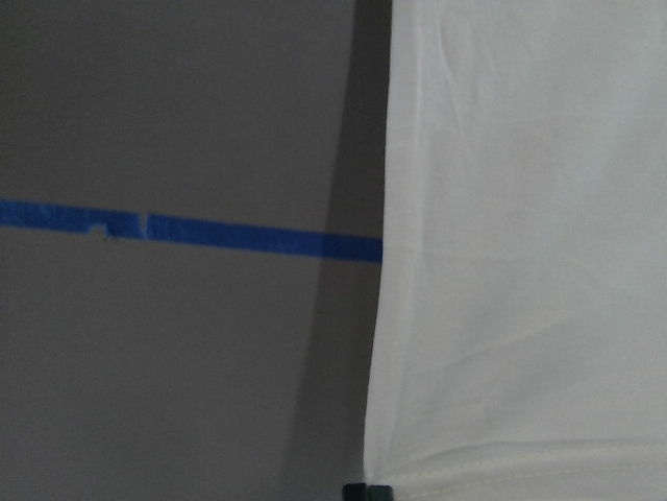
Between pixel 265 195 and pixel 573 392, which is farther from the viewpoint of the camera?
pixel 573 392

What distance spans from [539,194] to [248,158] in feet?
0.37

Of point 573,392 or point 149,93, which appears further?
point 573,392

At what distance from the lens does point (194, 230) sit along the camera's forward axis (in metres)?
0.18

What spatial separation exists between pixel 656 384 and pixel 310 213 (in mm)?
168

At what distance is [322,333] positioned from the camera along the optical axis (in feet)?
0.65

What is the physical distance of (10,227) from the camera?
180 mm

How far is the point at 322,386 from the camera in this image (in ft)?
0.66

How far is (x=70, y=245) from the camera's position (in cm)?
18.3

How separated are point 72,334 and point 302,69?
5.31 inches

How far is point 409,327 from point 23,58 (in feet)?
0.56

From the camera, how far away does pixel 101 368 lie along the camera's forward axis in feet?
0.64

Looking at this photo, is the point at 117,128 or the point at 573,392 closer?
the point at 117,128

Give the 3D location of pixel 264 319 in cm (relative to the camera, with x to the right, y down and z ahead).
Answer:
(-2.8, 2.7, 19.4)

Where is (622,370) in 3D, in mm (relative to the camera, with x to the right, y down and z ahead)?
(124, 50, 207)

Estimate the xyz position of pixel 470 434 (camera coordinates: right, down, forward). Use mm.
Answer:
(57, 76, 203)

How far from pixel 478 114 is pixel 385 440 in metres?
0.13

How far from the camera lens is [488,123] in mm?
181

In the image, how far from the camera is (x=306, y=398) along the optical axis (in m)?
0.20

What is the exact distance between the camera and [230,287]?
19.1 cm

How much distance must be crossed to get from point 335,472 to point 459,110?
0.16 meters
